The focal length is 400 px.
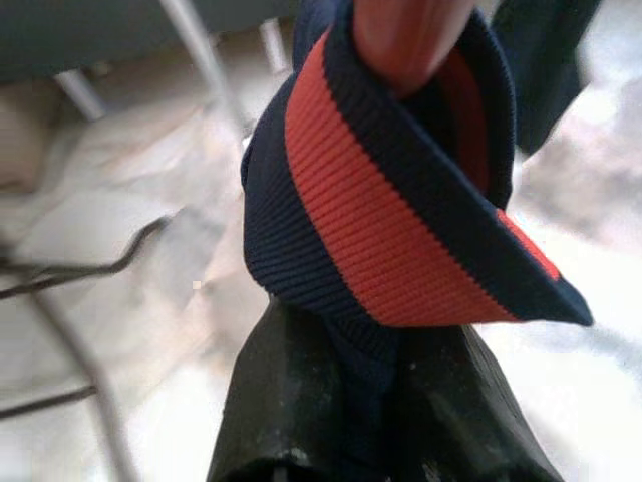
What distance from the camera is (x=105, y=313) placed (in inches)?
32.42

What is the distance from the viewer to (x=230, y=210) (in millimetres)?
906

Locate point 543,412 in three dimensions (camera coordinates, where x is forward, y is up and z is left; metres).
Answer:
(0.627, -0.264, -0.346)

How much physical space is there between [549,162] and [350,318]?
0.97 m

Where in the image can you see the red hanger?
(407, 36)

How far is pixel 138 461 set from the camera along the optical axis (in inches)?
26.63

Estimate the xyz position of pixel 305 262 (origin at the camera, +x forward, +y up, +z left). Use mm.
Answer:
(59, -3, 2)

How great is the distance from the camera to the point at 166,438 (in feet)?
2.26

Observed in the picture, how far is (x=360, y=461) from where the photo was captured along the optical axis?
6.2cm

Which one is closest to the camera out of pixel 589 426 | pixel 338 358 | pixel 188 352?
pixel 338 358

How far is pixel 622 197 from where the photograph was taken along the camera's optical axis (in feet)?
2.67

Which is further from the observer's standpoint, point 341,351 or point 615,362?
point 615,362

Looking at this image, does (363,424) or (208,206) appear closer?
(363,424)

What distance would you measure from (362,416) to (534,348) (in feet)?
2.37

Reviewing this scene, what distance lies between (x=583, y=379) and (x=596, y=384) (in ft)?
0.06

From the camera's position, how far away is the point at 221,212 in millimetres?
907

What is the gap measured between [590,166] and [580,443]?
1.844 feet

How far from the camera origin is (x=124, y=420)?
28.07 inches
